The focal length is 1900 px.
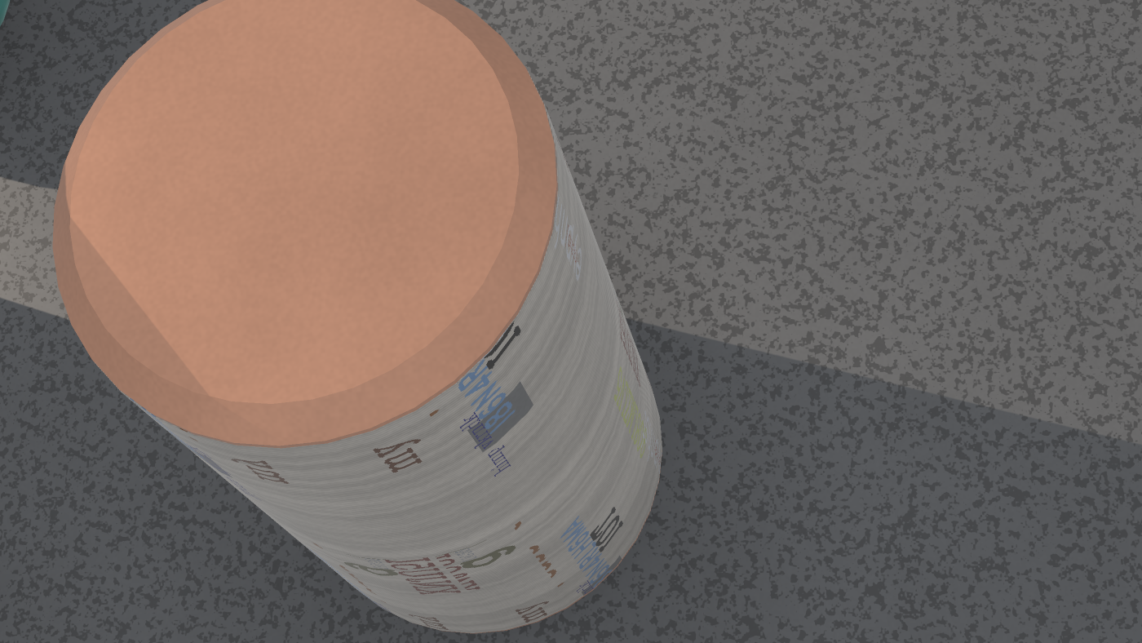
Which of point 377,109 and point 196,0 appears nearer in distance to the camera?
point 377,109

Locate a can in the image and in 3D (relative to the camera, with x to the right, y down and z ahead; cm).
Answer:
(366, 299), at (-2.5, -0.3, 23.0)

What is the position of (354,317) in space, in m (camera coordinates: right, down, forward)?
(-0.026, -0.001, 0.230)

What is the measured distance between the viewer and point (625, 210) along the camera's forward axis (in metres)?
0.363

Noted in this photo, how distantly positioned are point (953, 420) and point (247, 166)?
152 mm

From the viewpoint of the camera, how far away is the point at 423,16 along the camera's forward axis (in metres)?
0.243

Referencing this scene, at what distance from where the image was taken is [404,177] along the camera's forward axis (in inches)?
9.27

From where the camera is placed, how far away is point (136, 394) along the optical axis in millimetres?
234

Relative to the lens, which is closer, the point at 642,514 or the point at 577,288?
the point at 577,288

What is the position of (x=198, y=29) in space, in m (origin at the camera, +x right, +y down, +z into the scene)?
(-0.048, -0.038, 0.248)

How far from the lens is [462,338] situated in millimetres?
228

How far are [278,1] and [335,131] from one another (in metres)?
0.021

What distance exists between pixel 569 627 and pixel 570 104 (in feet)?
0.339

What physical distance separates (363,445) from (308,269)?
0.022 meters

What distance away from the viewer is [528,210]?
9.16 inches

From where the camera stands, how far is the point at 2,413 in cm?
37.0

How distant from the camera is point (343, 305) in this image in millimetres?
231

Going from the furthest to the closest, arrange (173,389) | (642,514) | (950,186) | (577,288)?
(950,186) → (642,514) → (577,288) → (173,389)
